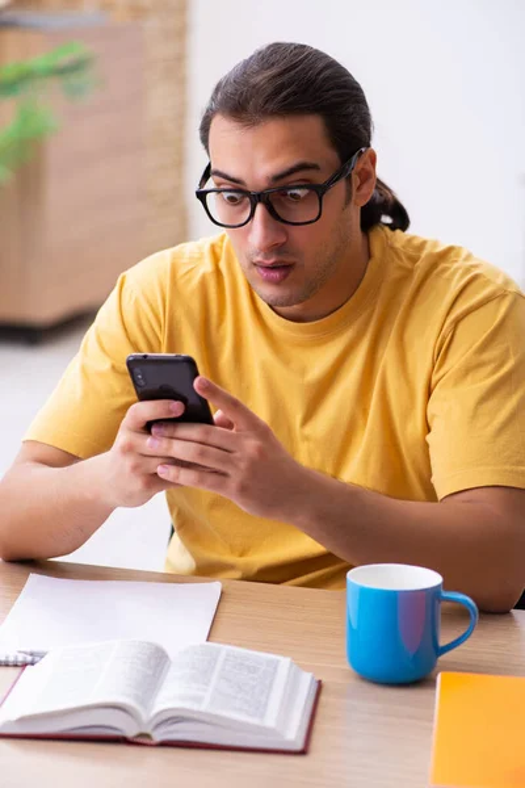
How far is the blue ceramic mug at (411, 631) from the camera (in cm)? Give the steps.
Edges: (345, 624), (476, 624)
Physical size ≈ 11.9 cm
Size in the image = 476 - 345 = 131 px
Focal length ≈ 1930 px
Distance = focal length * physical size / size in the image = 1930 * 11.9 / 131 = 175.3 cm
